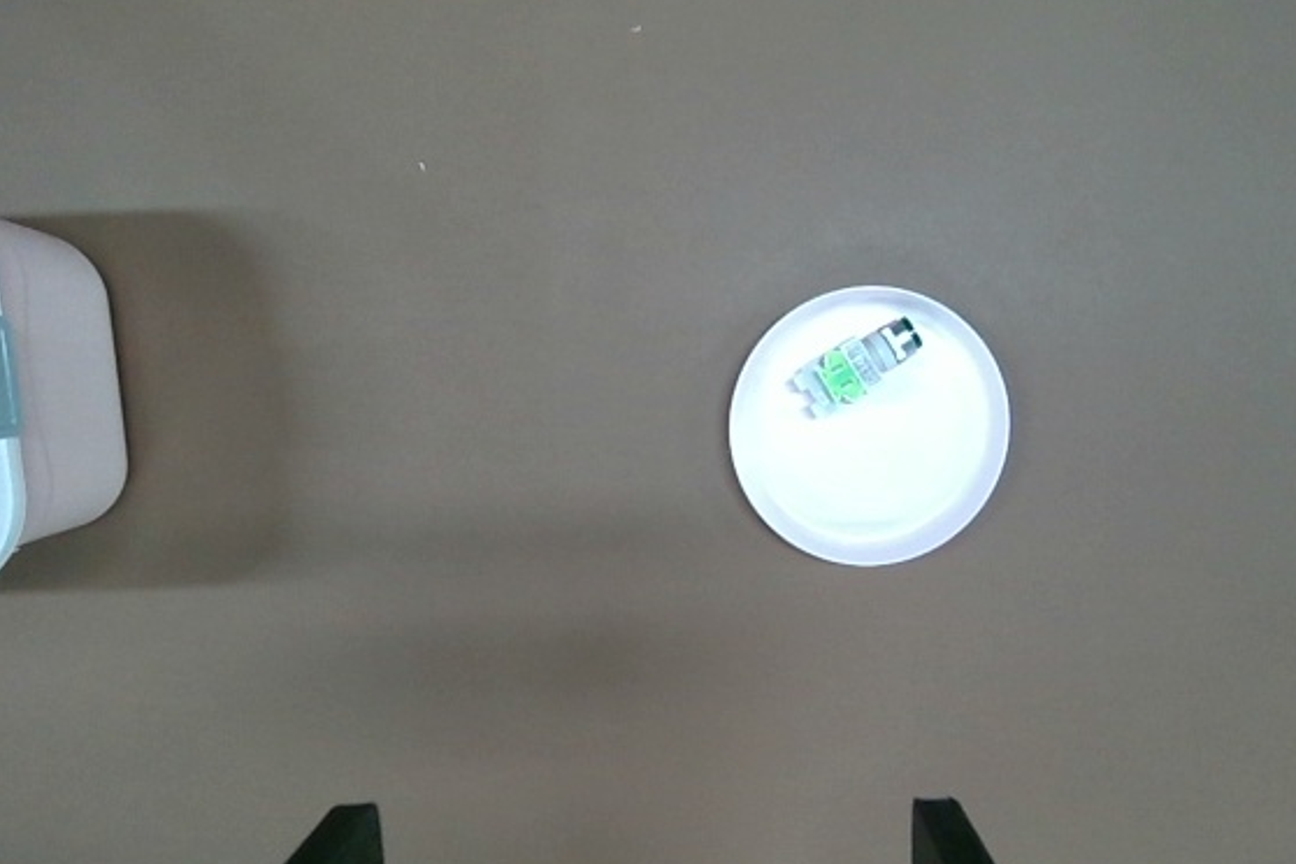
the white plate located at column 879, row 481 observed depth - 24.0 inches
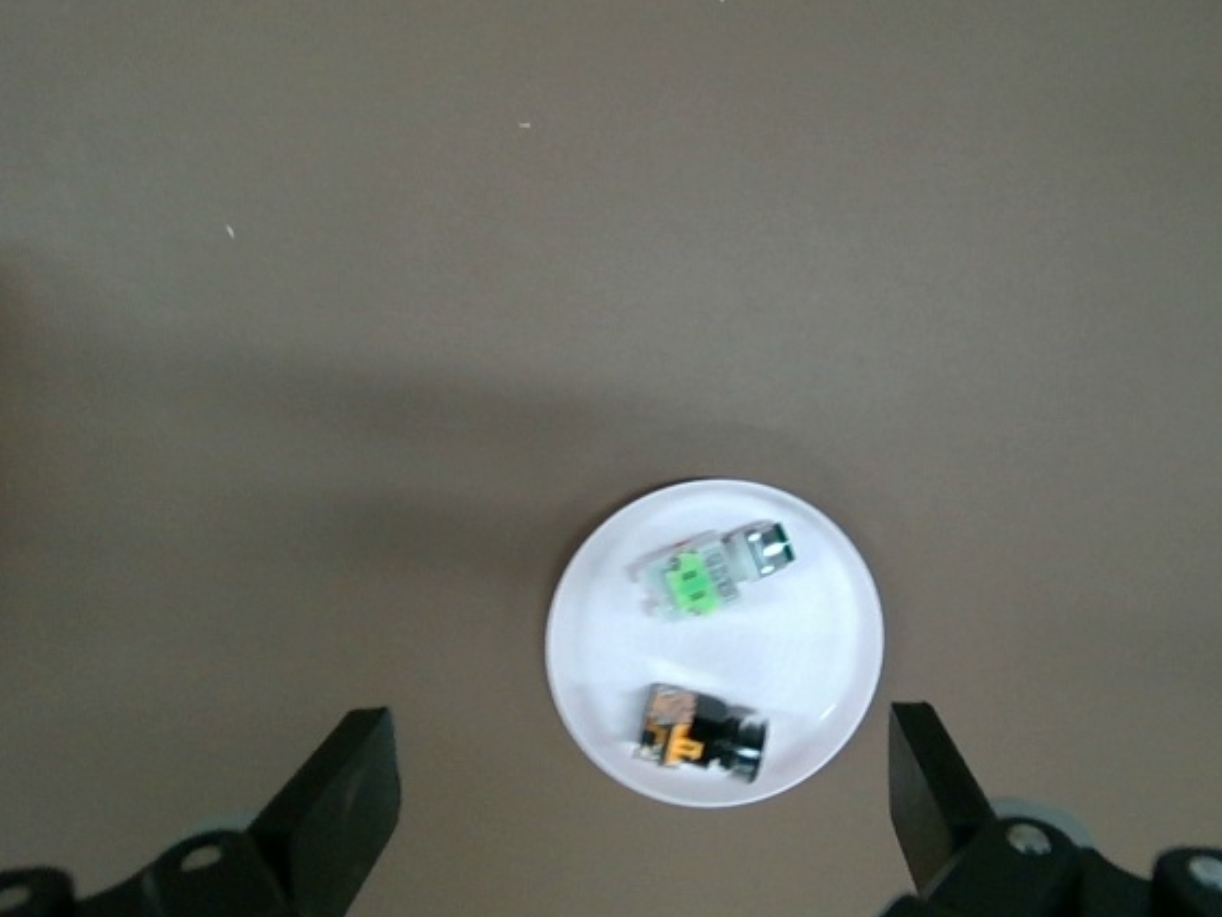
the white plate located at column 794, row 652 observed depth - 18.8 inches
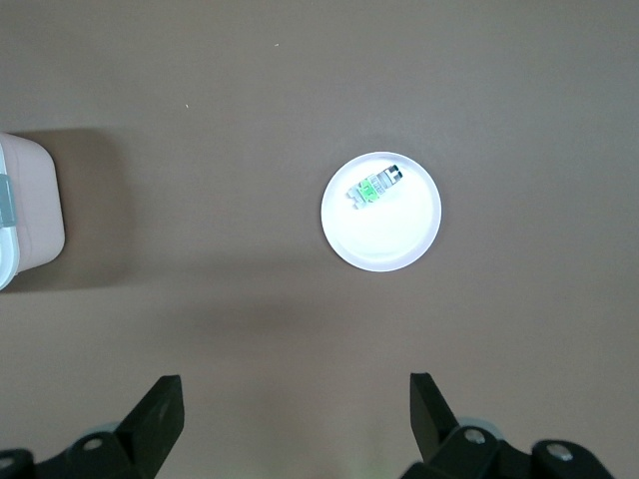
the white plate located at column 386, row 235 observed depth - 24.1 inches
